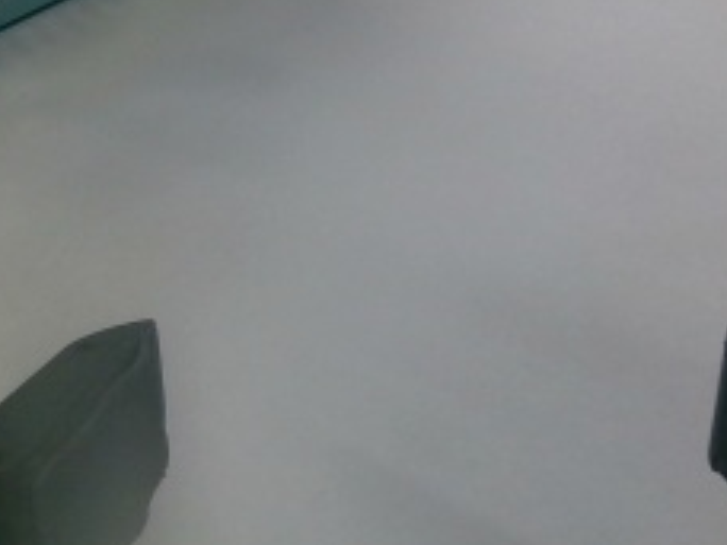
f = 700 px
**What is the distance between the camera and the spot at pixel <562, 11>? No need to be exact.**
Roughly 31 cm.

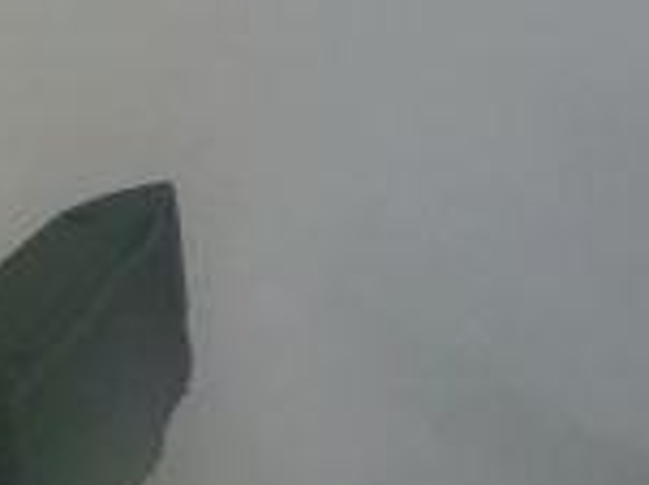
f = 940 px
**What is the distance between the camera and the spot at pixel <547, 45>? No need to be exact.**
Roughly 20 cm.

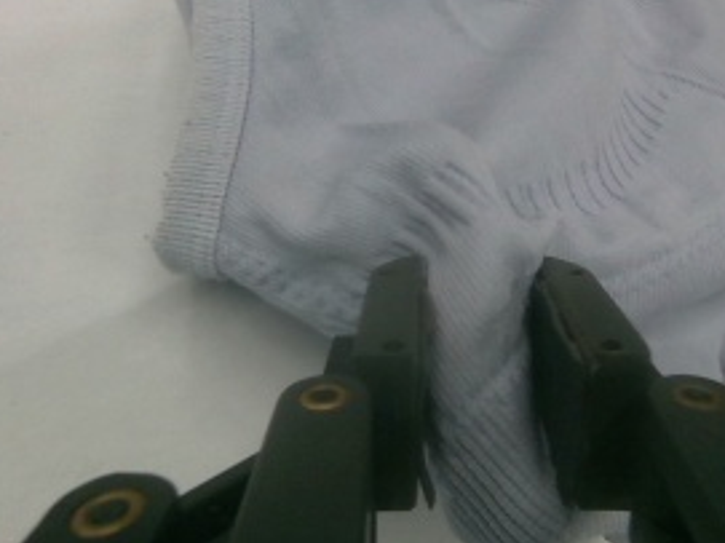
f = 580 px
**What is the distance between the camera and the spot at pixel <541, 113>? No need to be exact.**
Roughly 15 cm.

